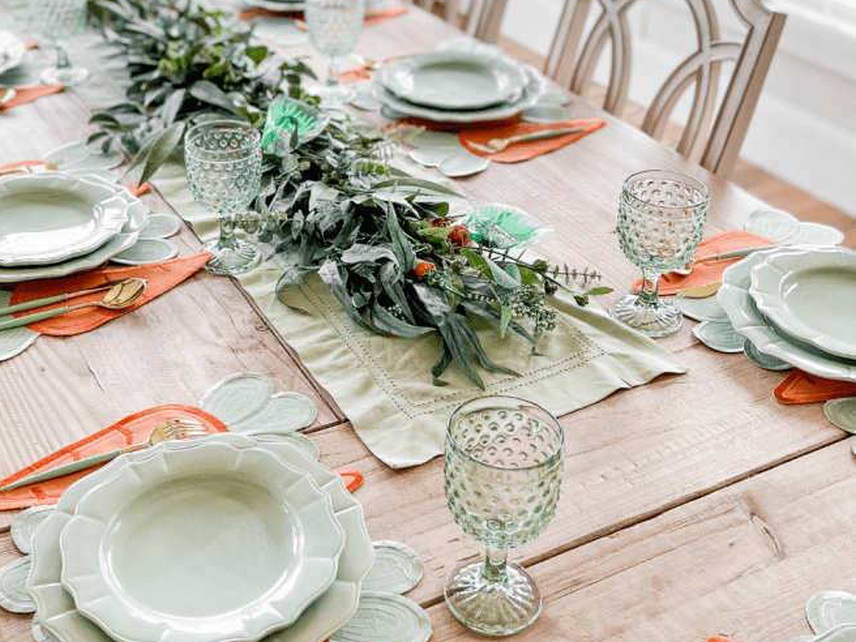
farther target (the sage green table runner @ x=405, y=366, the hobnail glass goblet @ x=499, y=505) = sage green table runner
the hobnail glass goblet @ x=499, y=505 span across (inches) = 3.2
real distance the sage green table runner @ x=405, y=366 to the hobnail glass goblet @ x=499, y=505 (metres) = 0.318
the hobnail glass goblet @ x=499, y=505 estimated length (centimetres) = 17.8
